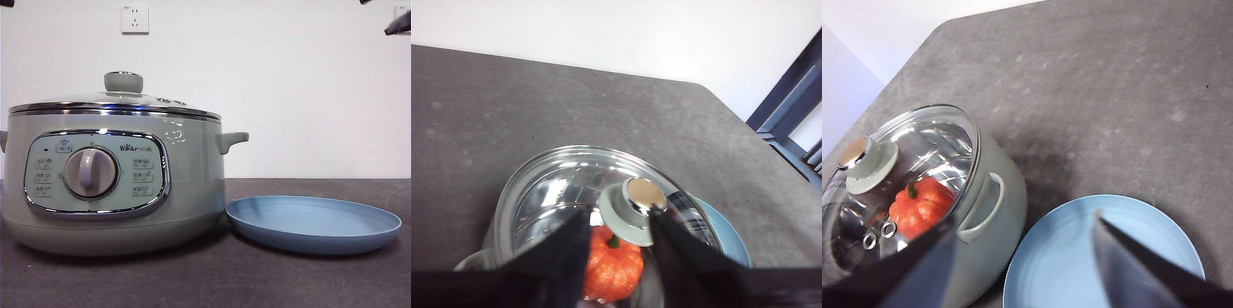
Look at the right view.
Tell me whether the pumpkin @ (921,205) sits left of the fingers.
yep
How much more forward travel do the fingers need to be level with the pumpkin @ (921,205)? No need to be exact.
24 cm
